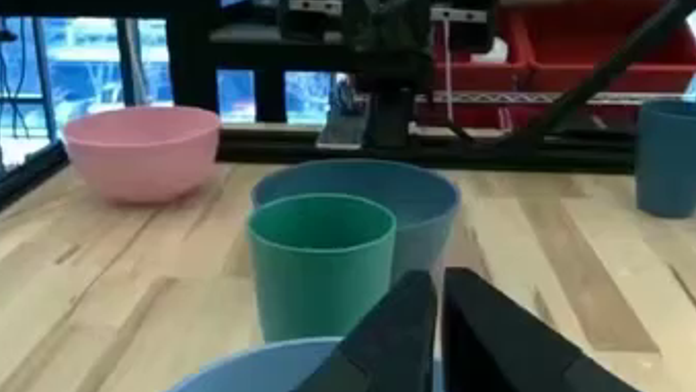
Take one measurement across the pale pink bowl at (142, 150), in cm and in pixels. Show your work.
Physical size ≈ 13.1 cm
Edges: (68, 154), (214, 154)
Size in the image = 214 − 68 = 146 px
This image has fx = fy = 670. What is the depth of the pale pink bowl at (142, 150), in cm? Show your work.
Distance from the camera = focal length × physical size ÷ size in the image = 670 × 13.1 ÷ 146 = 60.1 cm
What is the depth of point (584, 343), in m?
0.43
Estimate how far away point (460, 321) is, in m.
0.09
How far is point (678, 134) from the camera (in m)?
0.61
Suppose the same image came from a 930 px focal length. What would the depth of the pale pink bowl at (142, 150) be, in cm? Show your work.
Distance from the camera = focal length × physical size ÷ size in the image = 930 × 13.1 ÷ 146 = 83.4 cm
